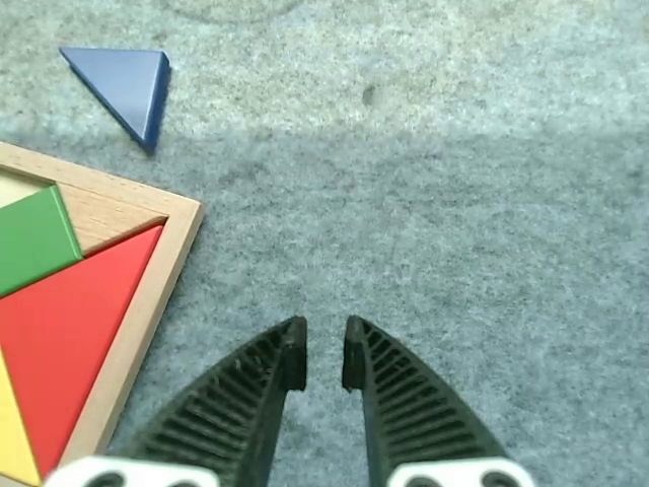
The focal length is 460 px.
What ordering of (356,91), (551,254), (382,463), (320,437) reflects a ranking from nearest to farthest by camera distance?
(382,463)
(320,437)
(551,254)
(356,91)

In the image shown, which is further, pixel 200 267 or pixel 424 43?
pixel 424 43

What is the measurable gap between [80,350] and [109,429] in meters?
0.029

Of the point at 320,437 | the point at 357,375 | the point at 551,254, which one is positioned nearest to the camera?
the point at 357,375

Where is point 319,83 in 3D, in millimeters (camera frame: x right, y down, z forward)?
(-7, -72, 207)

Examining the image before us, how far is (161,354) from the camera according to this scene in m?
0.170

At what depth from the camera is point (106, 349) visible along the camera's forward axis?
0.532ft

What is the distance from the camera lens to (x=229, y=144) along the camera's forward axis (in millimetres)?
197

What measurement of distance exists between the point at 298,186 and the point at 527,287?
0.100 metres

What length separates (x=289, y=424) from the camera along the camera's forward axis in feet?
0.532

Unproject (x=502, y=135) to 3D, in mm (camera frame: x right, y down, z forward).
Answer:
(72, -47, 199)

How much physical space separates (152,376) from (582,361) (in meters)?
0.158

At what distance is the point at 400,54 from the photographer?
0.212 metres

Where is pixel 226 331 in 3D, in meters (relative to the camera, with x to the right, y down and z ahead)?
(-0.041, 0.033, 0.172)

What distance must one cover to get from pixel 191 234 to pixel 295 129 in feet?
0.211

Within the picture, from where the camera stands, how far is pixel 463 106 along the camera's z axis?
0.204 m

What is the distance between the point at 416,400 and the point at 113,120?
0.178 m

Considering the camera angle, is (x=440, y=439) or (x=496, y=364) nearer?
(x=440, y=439)

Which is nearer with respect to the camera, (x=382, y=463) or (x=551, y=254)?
(x=382, y=463)

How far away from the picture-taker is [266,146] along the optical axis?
19.7cm

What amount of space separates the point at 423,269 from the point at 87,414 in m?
0.130

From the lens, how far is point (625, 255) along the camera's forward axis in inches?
7.17

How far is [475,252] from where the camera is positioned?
0.597 ft
